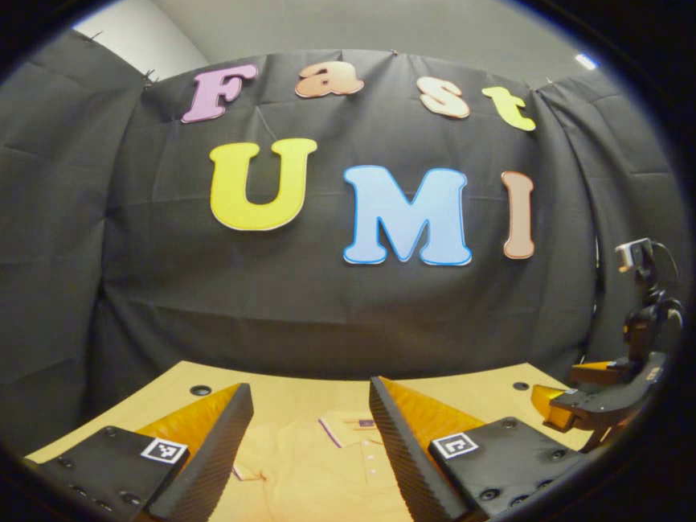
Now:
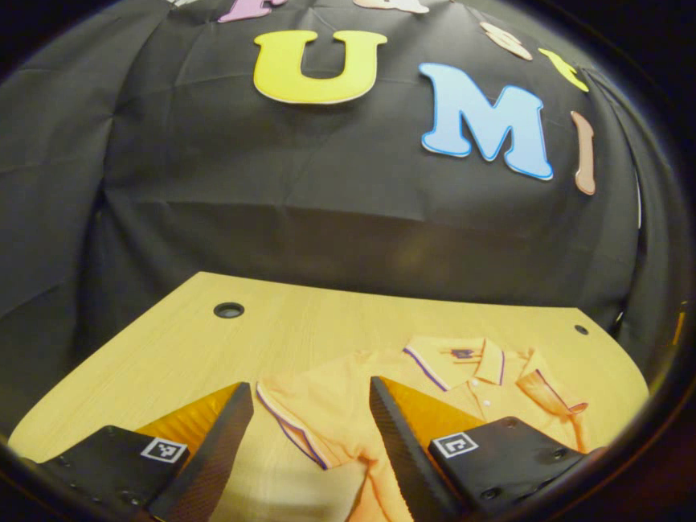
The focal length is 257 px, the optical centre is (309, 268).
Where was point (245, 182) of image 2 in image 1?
[211, 296]
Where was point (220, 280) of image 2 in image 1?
[196, 369]
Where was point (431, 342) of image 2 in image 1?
[339, 415]
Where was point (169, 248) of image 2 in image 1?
[159, 339]
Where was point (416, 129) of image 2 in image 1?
[340, 242]
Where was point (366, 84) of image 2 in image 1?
[296, 207]
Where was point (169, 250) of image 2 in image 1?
[158, 341]
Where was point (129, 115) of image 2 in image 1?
[118, 221]
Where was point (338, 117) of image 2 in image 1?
[276, 239]
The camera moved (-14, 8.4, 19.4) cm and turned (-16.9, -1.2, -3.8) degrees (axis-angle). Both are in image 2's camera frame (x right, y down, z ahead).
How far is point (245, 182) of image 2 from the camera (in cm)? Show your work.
Match in image 1: (211, 296)
Lens distortion: too large to triangulate
Depth by eye ~ 57.2 cm
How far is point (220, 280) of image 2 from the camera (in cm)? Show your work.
Match in image 1: (196, 369)
Lens distortion: too large to triangulate
Depth by eye ~ 56.6 cm
